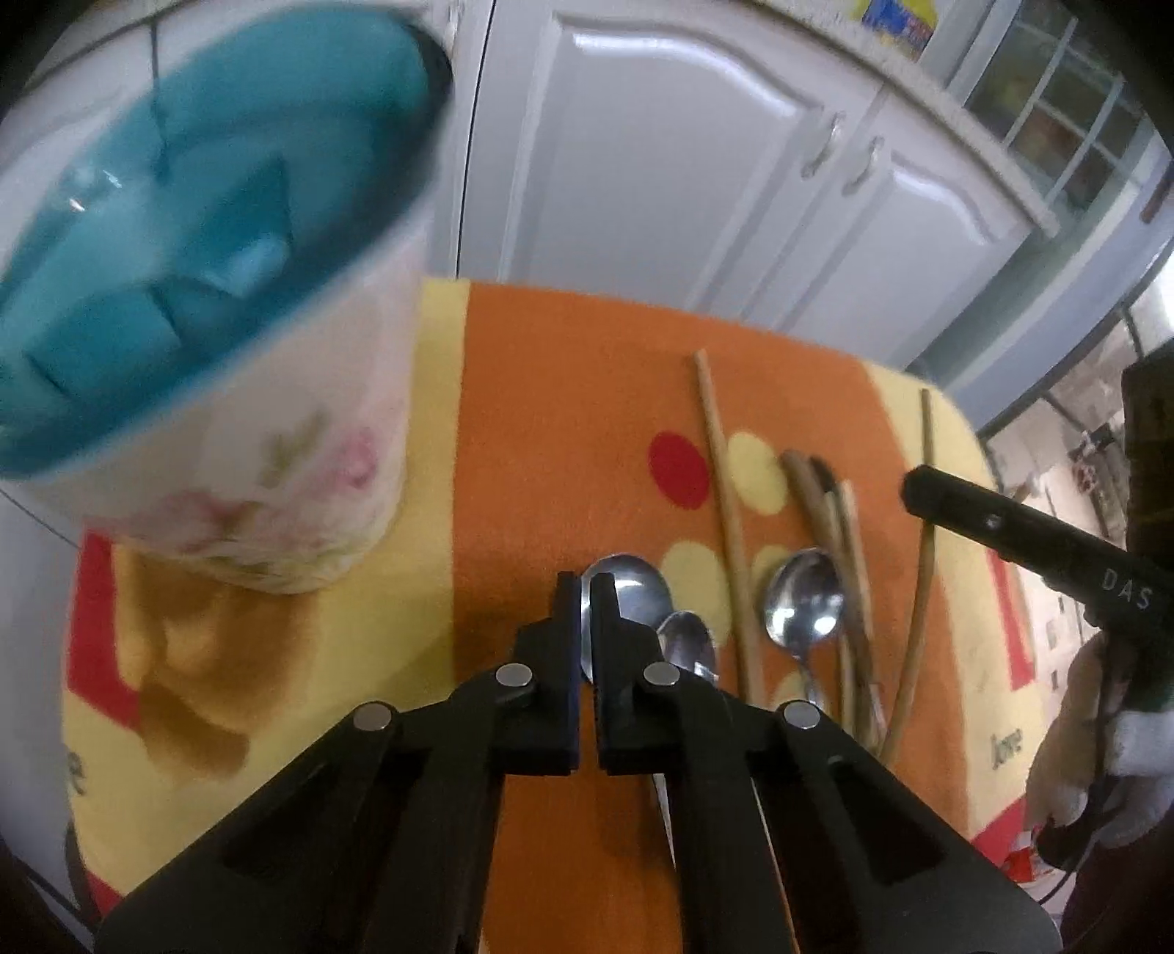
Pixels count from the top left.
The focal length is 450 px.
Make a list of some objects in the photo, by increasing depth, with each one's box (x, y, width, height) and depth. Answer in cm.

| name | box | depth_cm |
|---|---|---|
| metal spoon | [652, 611, 66, 253] | 13.5 |
| wooden chopstick | [839, 481, 47, 272] | 14.0 |
| wooden chopstick | [694, 349, 73, 358] | 14.6 |
| metal spoon | [580, 553, 93, 129] | 14.7 |
| wooden chopstick | [823, 488, 36, 251] | 14.7 |
| metal spoon | [762, 548, 83, 162] | 15.0 |

